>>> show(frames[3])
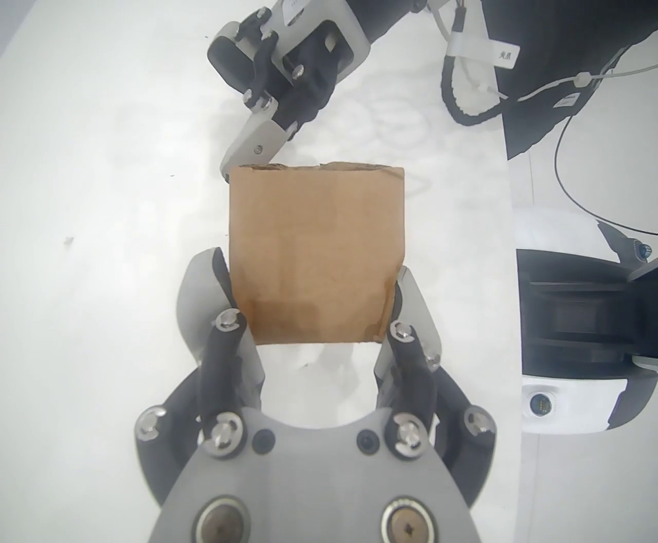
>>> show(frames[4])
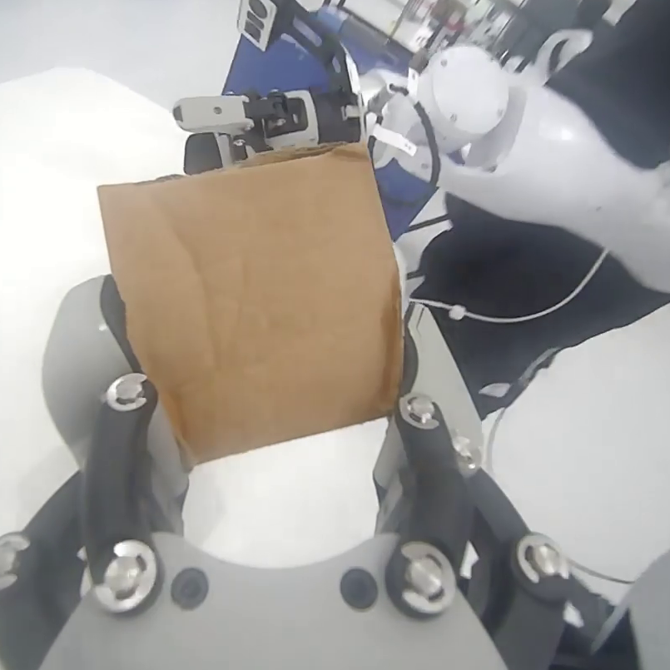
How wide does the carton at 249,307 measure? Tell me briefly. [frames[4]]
Edge to edge, the carton at 249,307 spans 8.0 centimetres.
